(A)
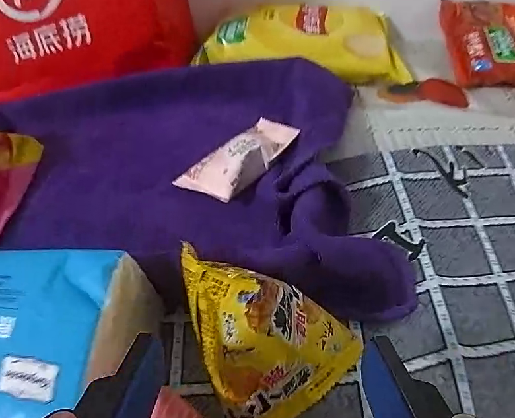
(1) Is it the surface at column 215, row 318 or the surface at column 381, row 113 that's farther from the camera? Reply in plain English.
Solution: It's the surface at column 381, row 113.
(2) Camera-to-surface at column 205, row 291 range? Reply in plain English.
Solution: The surface at column 205, row 291 sits about 13.8 centimeters away.
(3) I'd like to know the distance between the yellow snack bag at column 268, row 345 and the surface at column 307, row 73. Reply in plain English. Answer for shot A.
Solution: Close to 22.9 centimeters.
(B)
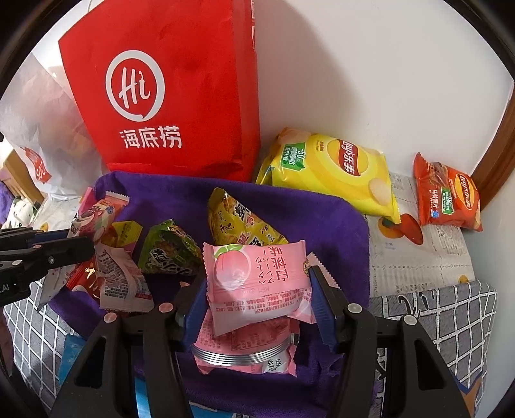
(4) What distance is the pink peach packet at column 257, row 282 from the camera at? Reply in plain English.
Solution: 9.7 centimeters.
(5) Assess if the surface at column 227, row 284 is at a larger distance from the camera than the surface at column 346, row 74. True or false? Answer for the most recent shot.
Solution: false
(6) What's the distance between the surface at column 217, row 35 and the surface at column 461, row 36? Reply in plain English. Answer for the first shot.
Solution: That's roughly 22.9 centimeters.
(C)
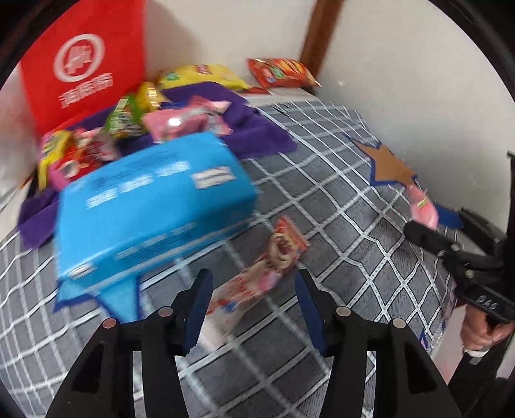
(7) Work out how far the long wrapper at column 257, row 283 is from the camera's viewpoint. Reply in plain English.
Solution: Its depth is about 13.8 centimeters.
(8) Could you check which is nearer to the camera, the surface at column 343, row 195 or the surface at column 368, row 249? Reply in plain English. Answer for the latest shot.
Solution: It looks like the surface at column 368, row 249 is nearer.
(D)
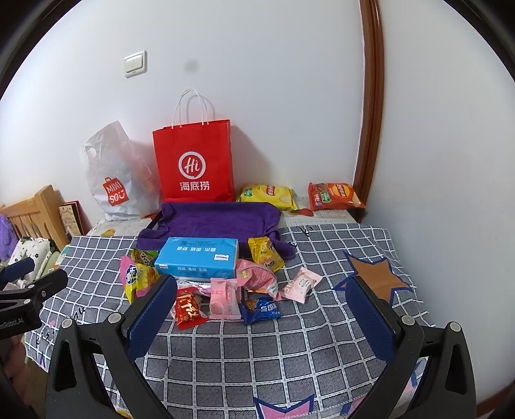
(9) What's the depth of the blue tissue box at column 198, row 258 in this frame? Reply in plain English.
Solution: Roughly 34.1 centimeters from the viewpoint.
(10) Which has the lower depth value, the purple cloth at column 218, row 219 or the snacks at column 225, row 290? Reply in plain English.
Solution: The closer one is the snacks.
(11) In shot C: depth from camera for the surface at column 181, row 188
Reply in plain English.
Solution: Maybe 12.2 centimeters.
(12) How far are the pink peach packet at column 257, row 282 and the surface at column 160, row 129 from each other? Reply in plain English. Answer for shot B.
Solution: About 17.9 centimeters, straight-line.
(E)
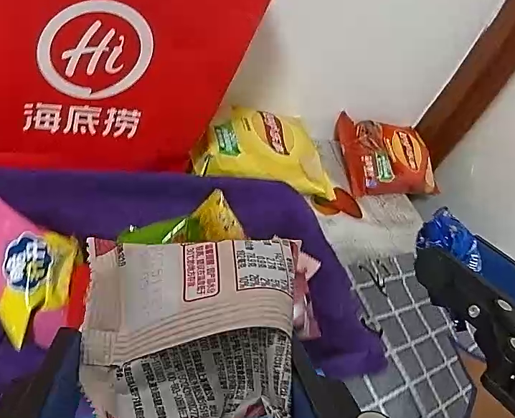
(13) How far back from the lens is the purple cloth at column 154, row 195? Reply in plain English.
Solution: About 39.8 centimeters from the camera.
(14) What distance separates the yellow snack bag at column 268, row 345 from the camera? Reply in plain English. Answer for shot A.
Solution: Estimated at 12.2 centimeters.
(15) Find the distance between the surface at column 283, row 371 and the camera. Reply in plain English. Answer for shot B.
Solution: Maybe 11.2 centimeters.
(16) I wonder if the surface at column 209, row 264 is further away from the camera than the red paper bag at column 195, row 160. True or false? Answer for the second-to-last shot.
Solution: false
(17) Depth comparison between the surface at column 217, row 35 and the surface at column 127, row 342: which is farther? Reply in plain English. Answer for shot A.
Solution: My answer is the surface at column 217, row 35.
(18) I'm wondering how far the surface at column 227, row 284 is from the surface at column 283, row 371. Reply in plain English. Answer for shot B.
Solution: Close to 8.4 centimeters.
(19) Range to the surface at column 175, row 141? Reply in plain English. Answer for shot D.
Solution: Depth: 48.8 centimeters.
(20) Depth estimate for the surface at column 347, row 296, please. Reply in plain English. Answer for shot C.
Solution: Somewhere near 14.6 centimeters.
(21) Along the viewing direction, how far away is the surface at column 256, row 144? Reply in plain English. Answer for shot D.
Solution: Somewhere near 61.7 centimeters.
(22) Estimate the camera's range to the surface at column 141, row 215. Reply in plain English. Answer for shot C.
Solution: That's 10.8 centimeters.
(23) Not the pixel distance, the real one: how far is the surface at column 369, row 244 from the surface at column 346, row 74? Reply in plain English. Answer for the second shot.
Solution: About 21.6 centimeters, straight-line.
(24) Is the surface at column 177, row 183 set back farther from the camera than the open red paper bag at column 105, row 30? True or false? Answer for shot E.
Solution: true
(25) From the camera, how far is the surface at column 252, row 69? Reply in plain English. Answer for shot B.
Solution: It's roughly 16.8 centimeters from the lens.
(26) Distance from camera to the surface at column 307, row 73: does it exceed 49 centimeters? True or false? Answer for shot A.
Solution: false
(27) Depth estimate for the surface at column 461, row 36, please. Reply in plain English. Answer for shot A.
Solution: Roughly 33.1 centimeters.
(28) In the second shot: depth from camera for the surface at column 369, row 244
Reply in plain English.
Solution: Estimated at 20.5 centimeters.
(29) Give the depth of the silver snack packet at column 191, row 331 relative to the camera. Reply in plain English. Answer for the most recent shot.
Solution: Approximately 10.0 centimeters.
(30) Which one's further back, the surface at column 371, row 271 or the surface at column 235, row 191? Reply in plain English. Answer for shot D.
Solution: The surface at column 235, row 191 sits farther back.
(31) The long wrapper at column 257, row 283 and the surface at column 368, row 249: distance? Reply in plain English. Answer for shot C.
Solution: 12.3 centimeters
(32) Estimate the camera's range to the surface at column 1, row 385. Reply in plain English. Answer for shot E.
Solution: Roughly 23.6 centimeters from the viewpoint.
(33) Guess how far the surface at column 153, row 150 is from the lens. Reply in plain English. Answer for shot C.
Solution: I'd estimate 13.5 centimeters.
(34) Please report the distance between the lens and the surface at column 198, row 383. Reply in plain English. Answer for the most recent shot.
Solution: Close to 10.5 centimeters.
